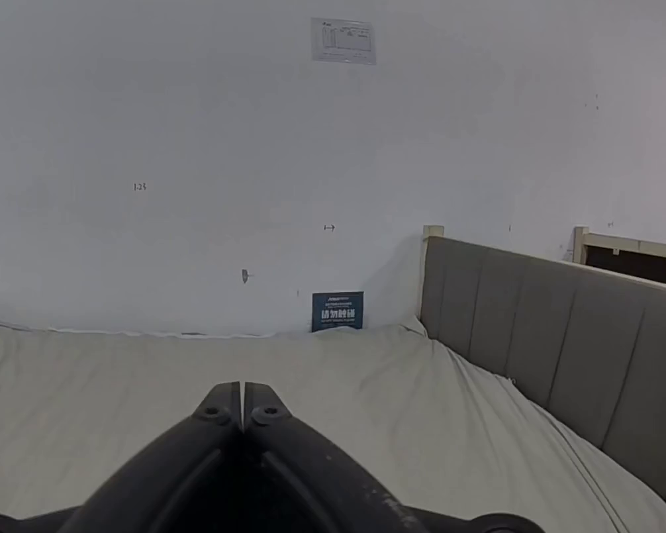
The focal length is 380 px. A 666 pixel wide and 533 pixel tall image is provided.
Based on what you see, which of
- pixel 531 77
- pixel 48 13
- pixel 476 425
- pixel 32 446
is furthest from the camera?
pixel 531 77

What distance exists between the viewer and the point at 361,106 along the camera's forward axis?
118.4cm

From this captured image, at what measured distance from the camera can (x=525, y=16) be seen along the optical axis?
51.12 inches

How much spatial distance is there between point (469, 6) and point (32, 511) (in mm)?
1893

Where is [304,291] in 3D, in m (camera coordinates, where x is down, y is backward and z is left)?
(0.083, -1.238, 0.091)

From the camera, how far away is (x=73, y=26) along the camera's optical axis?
86.8 centimetres

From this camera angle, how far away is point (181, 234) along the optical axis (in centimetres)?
110.4

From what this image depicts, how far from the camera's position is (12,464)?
38.3cm

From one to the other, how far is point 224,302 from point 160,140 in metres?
0.560

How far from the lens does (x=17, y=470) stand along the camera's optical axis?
0.378 meters

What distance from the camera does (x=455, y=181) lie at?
1318mm

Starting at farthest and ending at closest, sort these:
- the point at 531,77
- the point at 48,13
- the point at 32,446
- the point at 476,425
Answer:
the point at 531,77, the point at 48,13, the point at 476,425, the point at 32,446

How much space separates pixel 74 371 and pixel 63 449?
0.323 meters

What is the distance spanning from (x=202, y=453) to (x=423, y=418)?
69.1 centimetres

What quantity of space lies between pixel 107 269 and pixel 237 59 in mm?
808

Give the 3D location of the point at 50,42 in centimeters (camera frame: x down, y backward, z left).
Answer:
(-75.5, -85.5, 92.5)

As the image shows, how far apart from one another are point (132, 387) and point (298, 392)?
0.363 m

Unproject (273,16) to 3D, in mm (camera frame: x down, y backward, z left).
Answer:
(-824, -1052, 165)

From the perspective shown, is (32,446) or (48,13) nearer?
(32,446)

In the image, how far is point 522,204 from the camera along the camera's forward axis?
4.642 feet

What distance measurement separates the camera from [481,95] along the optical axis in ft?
4.245

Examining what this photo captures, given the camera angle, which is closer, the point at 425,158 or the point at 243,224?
the point at 243,224

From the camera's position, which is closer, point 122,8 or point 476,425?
point 476,425
